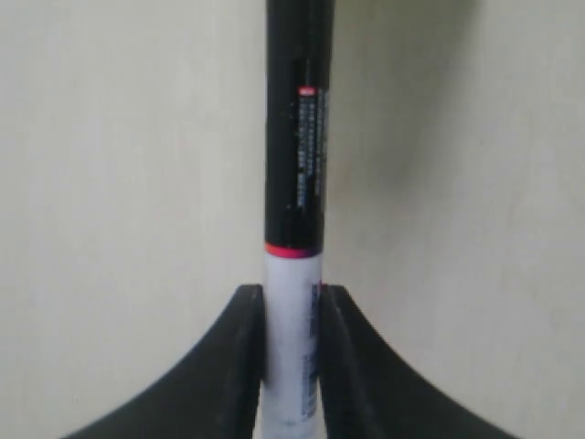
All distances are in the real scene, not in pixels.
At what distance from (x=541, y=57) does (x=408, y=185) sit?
5.2cm

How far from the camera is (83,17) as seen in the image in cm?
18.0

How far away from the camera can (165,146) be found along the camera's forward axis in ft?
0.592

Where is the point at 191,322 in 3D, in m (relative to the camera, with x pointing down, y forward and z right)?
(0.054, 0.197, -0.043)

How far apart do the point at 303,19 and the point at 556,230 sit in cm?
10.3

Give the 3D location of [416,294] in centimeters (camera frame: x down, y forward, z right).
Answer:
(3.3, 15.8, 4.4)

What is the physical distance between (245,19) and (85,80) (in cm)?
7.6

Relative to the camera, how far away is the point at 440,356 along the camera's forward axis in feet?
0.524

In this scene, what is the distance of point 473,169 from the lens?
0.142 m

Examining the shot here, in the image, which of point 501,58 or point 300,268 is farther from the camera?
point 501,58

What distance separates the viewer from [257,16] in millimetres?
155

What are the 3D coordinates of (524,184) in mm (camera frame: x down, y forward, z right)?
(-5, 138, 71)

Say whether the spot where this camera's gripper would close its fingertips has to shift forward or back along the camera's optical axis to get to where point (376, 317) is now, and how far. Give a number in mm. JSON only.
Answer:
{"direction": "forward", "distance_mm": 45}

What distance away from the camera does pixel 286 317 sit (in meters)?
0.101

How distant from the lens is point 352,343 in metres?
0.086

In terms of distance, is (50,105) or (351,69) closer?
(351,69)

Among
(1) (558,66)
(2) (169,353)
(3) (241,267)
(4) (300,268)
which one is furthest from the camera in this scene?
(2) (169,353)

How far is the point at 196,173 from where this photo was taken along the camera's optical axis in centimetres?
17.8

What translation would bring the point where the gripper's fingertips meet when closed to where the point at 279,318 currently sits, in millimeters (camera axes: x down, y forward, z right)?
(-5, -18, -4)

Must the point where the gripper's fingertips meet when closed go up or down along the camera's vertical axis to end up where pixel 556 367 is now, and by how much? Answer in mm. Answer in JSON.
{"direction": "down", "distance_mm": 22}

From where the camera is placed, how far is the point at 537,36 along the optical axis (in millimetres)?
128

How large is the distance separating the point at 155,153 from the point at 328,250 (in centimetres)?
8.0

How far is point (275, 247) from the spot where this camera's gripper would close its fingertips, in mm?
31

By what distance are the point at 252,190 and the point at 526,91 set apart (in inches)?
3.78

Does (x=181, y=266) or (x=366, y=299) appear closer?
(x=366, y=299)

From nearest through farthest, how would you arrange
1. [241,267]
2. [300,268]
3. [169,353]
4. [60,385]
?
[300,268] → [241,267] → [169,353] → [60,385]

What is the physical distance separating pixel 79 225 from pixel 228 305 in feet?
0.437
